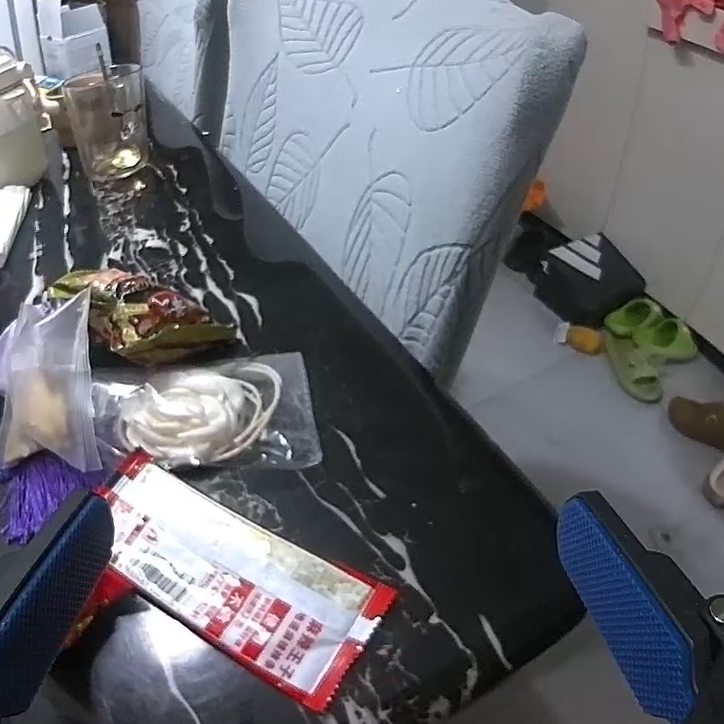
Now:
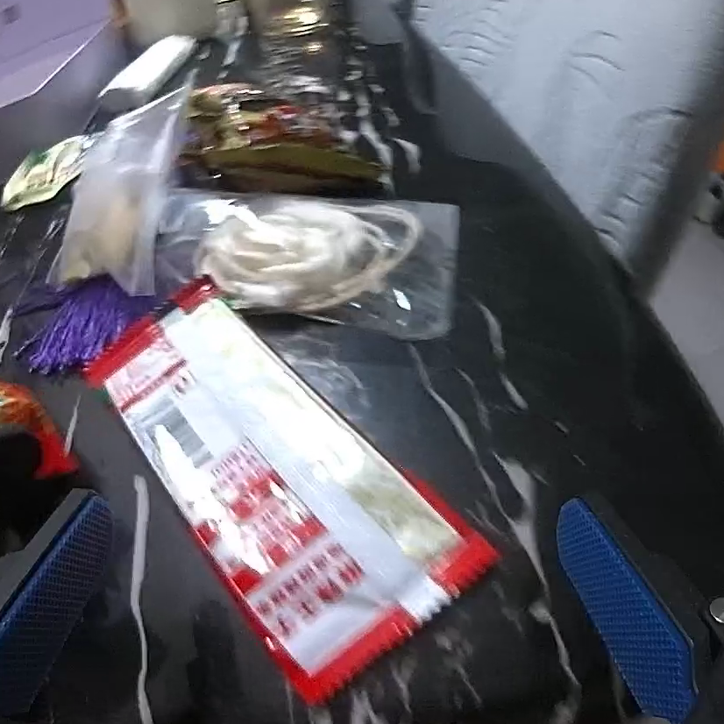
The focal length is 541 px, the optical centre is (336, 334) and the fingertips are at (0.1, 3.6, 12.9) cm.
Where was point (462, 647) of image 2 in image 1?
[395, 652]
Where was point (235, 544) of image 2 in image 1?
[235, 632]
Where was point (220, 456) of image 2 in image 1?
[201, 578]
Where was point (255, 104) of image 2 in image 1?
[136, 295]
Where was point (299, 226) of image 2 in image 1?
[195, 396]
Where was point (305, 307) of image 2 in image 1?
[216, 458]
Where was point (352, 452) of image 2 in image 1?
[287, 553]
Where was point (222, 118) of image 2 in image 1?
[114, 310]
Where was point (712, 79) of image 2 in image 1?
[487, 218]
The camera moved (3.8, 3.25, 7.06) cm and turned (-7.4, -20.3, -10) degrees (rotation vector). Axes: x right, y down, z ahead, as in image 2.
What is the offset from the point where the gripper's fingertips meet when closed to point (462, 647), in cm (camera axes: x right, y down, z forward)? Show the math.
In image 1: (395, 652)
Lens distortion: too large to triangulate
Depth by eye ~ 11.2 cm
Right of the camera ~ 3.0 cm
Down from the camera ~ 7.5 cm
Offset = (right, down, depth) - fingertips = (3.0, 7.5, 11.2) - (0.1, 3.6, 12.9) = (2.9, 3.9, -1.7) cm
Between the fingers? no
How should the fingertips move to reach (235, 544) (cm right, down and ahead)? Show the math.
In image 1: (235, 632)
Lens distortion: too large to triangulate
Depth by eye ~ 12.9 cm
Right of the camera ~ -2.6 cm
Down from the camera ~ 5.4 cm
Offset = (right, down, depth) - fingertips = (-2.6, 5.4, 12.9) - (0.1, 3.6, 12.9) = (-2.7, 1.8, 0.0) cm
Between the fingers? maybe
